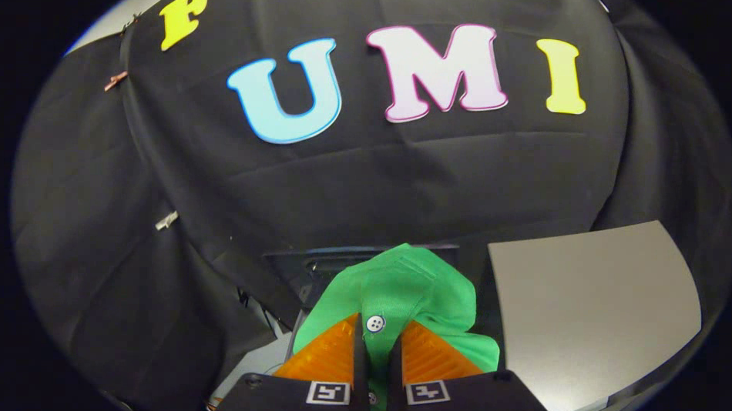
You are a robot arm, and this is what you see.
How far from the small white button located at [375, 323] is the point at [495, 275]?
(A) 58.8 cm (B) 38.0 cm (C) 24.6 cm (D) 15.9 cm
(C) 24.6 cm
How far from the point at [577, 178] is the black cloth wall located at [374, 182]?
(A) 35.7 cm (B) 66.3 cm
(B) 66.3 cm
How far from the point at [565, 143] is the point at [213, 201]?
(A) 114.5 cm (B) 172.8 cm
(A) 114.5 cm
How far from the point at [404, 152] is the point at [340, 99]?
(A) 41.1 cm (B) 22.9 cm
(B) 22.9 cm
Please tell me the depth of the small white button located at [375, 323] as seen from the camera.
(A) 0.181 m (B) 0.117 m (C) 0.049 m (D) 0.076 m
(B) 0.117 m
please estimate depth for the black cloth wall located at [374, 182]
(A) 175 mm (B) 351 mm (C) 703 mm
(C) 703 mm
